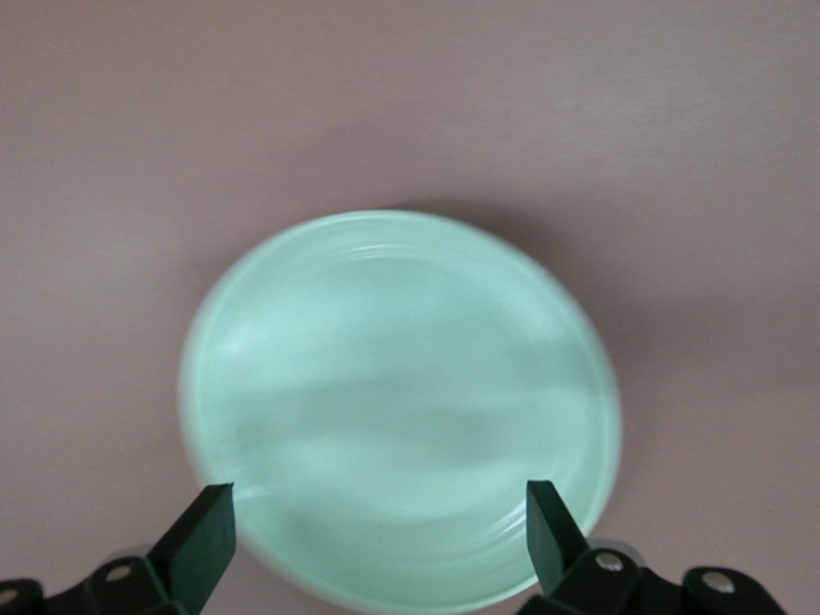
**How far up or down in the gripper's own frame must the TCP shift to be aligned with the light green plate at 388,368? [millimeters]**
Up by 23 millimeters.

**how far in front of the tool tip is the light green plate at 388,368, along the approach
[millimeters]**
Approximately 78 millimeters.

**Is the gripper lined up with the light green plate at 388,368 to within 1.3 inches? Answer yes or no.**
Yes.

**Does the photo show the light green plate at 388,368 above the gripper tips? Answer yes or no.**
Yes.

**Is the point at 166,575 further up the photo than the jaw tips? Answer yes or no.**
No.

